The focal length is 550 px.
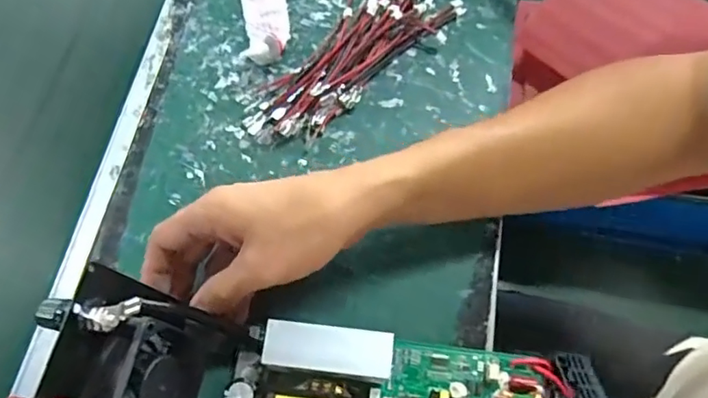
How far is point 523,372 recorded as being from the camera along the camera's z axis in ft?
1.14

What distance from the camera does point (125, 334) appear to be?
0.915 feet

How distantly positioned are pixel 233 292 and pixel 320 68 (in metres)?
0.20

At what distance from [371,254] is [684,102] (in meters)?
0.21

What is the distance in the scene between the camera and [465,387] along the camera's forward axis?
0.34 metres

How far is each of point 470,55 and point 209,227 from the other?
0.825 feet

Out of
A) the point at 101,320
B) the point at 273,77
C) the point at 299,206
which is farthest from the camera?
the point at 273,77

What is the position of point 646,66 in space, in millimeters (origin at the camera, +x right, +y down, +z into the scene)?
(182, -83, 342)

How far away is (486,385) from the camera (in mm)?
345

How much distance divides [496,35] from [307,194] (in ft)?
0.79

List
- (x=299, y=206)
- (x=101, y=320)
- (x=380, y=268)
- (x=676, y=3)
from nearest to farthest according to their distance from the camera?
(x=101, y=320) < (x=299, y=206) < (x=380, y=268) < (x=676, y=3)

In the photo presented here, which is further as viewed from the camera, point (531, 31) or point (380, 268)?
point (531, 31)

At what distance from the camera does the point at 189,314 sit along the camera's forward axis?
11.91 inches

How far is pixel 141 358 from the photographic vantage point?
29.1cm

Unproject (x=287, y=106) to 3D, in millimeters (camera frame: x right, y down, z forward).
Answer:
(-50, -69, 406)

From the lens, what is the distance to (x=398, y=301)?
367 mm

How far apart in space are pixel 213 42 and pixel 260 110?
0.08 metres

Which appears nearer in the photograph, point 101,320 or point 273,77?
point 101,320

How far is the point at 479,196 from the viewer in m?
0.34

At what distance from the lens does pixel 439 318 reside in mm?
365

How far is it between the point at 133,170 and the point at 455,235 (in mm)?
231

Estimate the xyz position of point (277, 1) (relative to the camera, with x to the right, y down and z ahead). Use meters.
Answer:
(-0.062, -0.160, 0.436)

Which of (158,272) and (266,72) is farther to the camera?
(266,72)
